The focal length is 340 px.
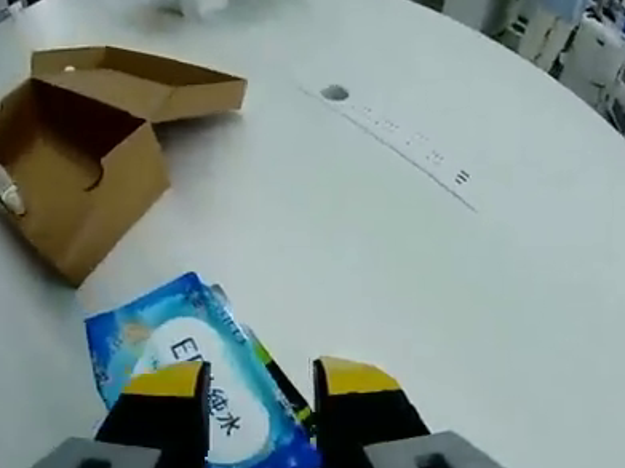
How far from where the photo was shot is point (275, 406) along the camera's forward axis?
20.7cm

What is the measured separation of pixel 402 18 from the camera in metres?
0.67

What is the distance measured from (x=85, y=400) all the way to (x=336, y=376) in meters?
0.24

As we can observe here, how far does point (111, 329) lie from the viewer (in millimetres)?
206

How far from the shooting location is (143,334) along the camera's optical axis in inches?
8.41

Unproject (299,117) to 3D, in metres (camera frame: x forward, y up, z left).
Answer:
(0.418, 0.150, 0.014)

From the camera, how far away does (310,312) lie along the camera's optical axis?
282 millimetres

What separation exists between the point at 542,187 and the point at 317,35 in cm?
47.5

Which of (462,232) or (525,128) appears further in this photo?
(525,128)

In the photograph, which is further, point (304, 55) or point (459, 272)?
point (304, 55)

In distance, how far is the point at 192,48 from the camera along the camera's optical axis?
52.1 cm

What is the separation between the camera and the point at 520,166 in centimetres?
41.0

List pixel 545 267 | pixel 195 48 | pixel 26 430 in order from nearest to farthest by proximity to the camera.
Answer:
pixel 26 430
pixel 545 267
pixel 195 48

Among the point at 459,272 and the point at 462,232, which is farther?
the point at 462,232

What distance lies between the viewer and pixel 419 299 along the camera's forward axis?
0.30m

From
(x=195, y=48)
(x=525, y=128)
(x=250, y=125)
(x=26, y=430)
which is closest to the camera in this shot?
(x=26, y=430)

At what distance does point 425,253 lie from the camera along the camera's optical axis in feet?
1.06

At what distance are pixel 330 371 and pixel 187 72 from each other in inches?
17.10

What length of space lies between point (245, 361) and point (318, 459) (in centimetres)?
8.6

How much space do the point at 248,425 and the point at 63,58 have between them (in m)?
0.55

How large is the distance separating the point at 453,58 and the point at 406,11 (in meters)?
0.25

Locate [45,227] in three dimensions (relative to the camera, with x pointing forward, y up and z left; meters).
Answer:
(0.210, 0.002, 0.213)

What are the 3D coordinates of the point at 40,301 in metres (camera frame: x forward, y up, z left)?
(0.249, -0.072, 0.264)
